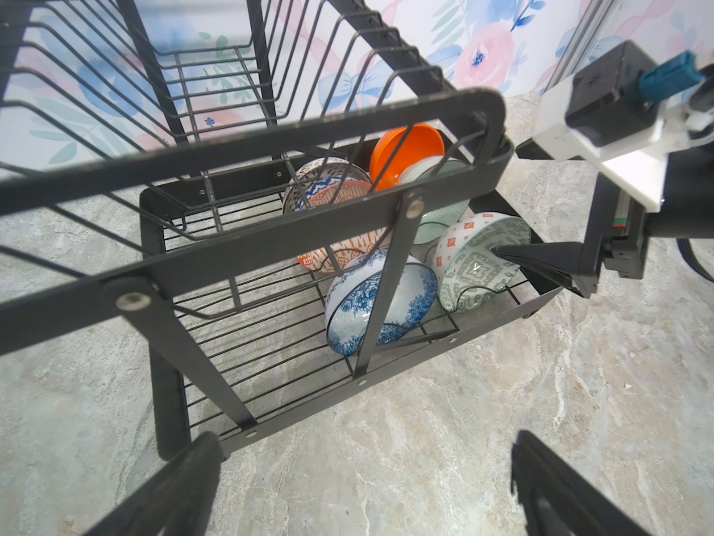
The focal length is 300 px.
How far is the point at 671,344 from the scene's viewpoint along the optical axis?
0.361 metres

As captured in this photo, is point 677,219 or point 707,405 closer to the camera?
point 677,219

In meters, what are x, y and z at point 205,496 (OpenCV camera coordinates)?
(-0.043, 0.060, 0.085)

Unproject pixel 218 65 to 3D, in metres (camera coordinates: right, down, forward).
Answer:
(-0.181, -0.248, 0.406)

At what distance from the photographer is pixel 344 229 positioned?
4.43 inches

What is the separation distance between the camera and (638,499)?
0.271 m

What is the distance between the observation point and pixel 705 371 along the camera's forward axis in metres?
0.345

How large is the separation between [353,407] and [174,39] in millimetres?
447

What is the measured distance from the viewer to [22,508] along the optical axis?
0.811 feet

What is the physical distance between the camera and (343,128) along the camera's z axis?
0.267 feet

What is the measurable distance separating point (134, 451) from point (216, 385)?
0.199 meters

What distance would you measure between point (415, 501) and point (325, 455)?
0.089m

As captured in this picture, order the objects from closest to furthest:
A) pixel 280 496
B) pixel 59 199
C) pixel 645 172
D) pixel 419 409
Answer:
pixel 59 199 < pixel 645 172 < pixel 280 496 < pixel 419 409

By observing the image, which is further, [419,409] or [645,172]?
[419,409]

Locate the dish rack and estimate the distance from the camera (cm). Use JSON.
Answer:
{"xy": [130, 300], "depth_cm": 8.9}

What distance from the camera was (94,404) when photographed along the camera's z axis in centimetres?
29.2

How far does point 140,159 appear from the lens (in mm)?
68

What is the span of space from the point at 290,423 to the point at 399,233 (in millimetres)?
220
